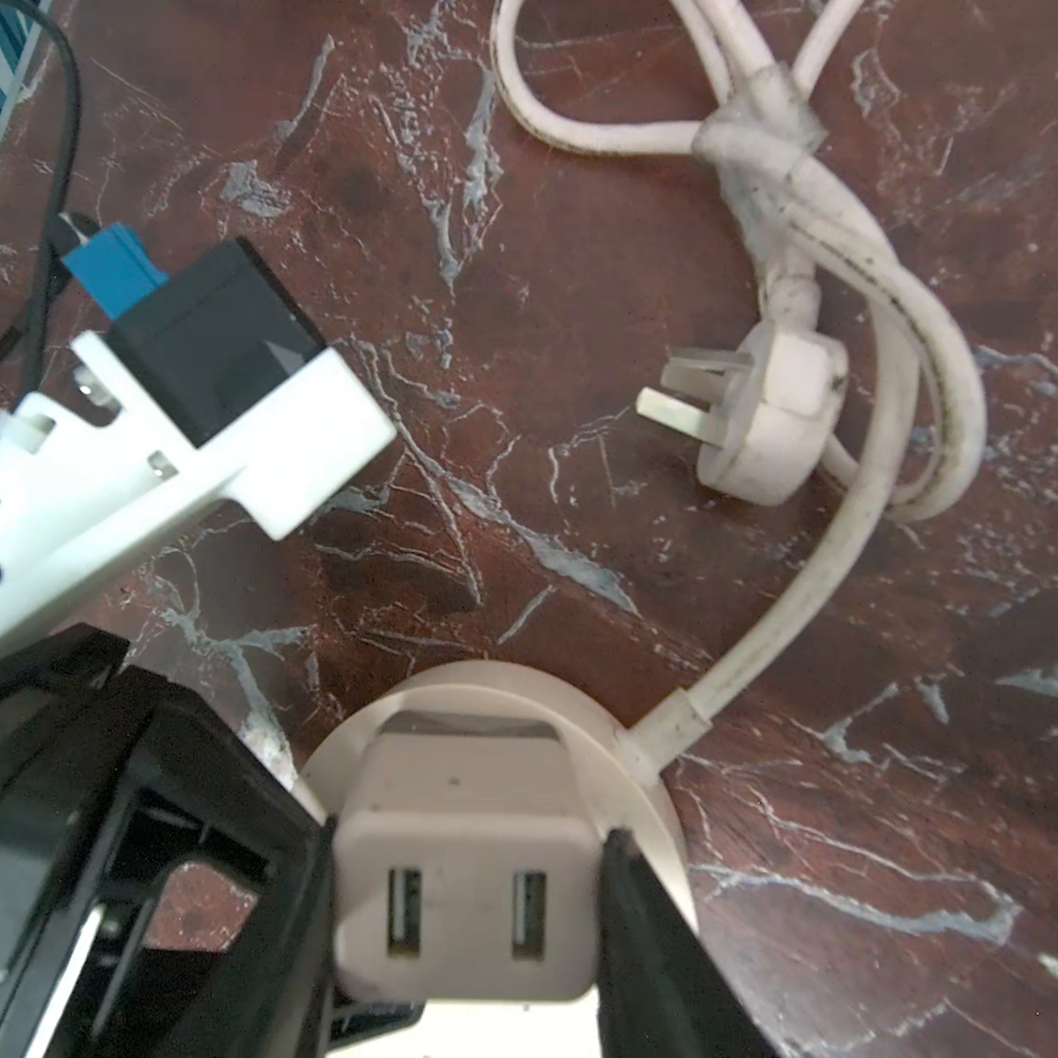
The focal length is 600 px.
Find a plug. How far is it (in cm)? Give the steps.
Position in the image: (771, 387)
Endpoints: (663, 371), (830, 436)
Apparent size = √((830 - 663)² + (436 - 371)²) = 179 px
Real size ≈ 3.8 cm
Depth = focal length · real size / apparent size = 600 · 3.8 / 179 = 12.7 cm
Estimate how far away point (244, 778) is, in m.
0.117
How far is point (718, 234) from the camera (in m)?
0.162
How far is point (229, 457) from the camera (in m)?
0.104
